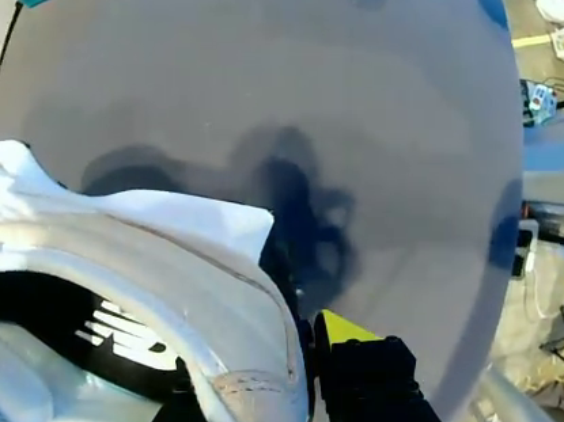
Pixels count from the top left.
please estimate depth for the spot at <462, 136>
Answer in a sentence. The picture puts the spot at <462, 136> at a depth of 33.8 cm.
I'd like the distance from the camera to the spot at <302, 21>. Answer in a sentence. The spot at <302, 21> sits 31.8 cm from the camera.
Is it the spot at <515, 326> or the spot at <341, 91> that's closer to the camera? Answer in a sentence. Of the two, the spot at <515, 326> and the spot at <341, 91>, the one nearest the camera is the spot at <341, 91>.
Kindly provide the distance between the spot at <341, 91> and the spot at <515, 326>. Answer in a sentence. distance from the spot at <341, 91> to the spot at <515, 326> is roughly 182.8 cm
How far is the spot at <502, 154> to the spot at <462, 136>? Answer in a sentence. From the spot at <502, 154> to the spot at <462, 136> it is 8.6 cm.
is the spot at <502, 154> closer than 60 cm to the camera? Yes.
